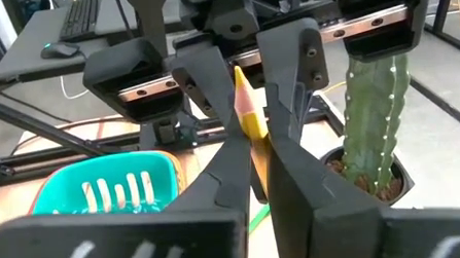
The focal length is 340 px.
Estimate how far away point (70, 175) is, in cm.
57.4
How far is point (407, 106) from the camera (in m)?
2.293
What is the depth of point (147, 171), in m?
0.604
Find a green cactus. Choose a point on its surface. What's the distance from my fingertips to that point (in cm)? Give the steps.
Where the fingertips would meet: at (261, 143), depth ≈ 10.9 cm
Green cactus: at (377, 79), depth ≈ 35.4 cm
Forward = object depth − fingertip depth = 35.4 − 10.9 = 24.5 cm
Right of the fingertips ≈ 14.7 cm
Down from the fingertips ≈ -2.6 cm
Distance = √(forward² + right² + down²) = √(24.5² + 14.7² + (-2.6)²) = 28.7 cm
